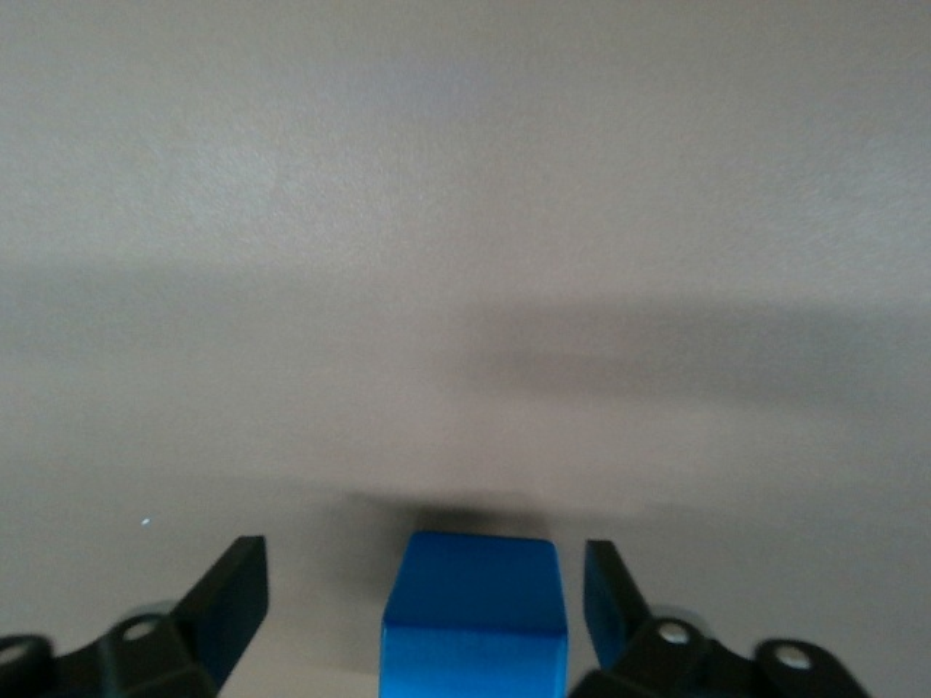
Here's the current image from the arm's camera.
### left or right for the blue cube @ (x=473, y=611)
Pretty sure it's right.

